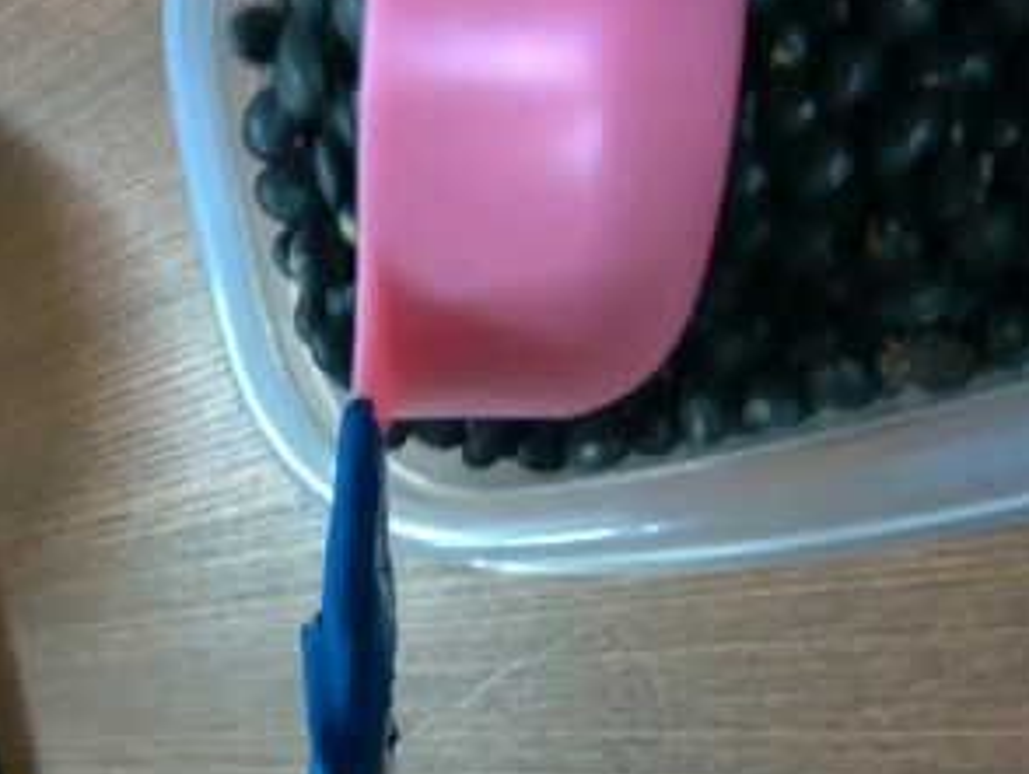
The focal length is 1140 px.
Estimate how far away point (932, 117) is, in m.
0.132
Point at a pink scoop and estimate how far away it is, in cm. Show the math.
Pixel: (554, 29)
Endpoints: (358, 168), (722, 174)
Apparent span = √((722 − 358)² + (174 − 168)²) = 364 px
True span ≈ 3.4 cm
Depth = focal length × true span / apparent span = 1140 × 3.4 / 364 = 10.6 cm
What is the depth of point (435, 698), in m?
0.237
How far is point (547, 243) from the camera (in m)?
0.108
